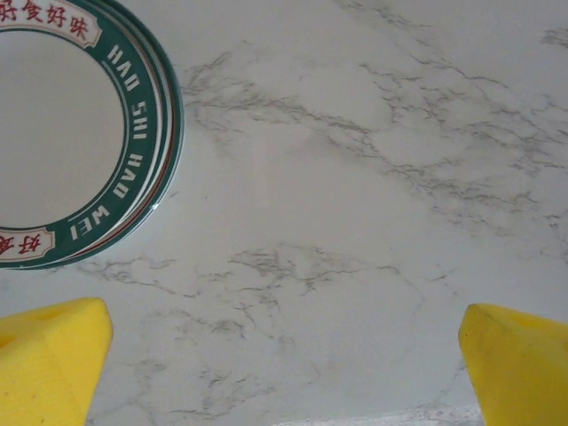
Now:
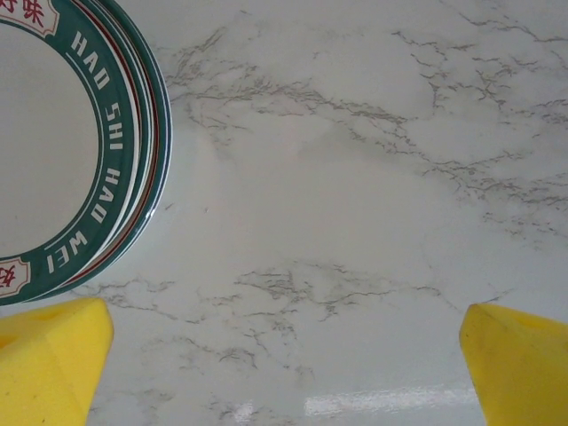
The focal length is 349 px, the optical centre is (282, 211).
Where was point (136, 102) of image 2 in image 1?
[160, 102]
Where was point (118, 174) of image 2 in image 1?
[140, 158]
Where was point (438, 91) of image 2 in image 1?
[395, 110]
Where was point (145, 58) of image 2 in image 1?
[168, 69]
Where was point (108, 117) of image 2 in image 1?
[134, 113]
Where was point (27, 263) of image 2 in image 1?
[52, 232]
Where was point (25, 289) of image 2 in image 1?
[50, 253]
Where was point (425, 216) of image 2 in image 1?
[386, 208]
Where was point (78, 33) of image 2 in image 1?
[116, 46]
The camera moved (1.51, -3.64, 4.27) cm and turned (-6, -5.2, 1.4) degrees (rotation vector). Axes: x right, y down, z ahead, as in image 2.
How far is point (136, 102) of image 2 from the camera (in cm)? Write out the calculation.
In image 1: (160, 102)
Lens distortion: small
Corrected for the turn = (160, 102) rotated by (6, 5.2, -1.4) degrees = (188, 67)
Shift in x = 188 - 136 = 52 px
Pixels from centre = 188 - 282 = -94 px
Depth = (focal length * move right - pixels from centre * move ahead) / shift = (349 * 1.51 - (-94) * 4.27) / 52 = (526.99 - (-401.38)) / 52 = 928.37 / 52 = 17.9 cm
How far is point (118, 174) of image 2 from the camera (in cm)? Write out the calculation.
In image 1: (140, 158)
Lens distortion: small
Corrected for the turn = (140, 158) rotated by (6, 5.2, -1.4) degrees = (172, 125)
Shift in x = 172 - 118 = 54 px
Pixels from centre = 172 - 282 = -110 px
Depth = (focal length * move right - pixels from centre * move ahead) / shift = (349 * 1.51 - (-110) * 4.27) / 54 = (526.99 - (-469.7)) / 54 = 996.69 / 54 = 18.5 cm
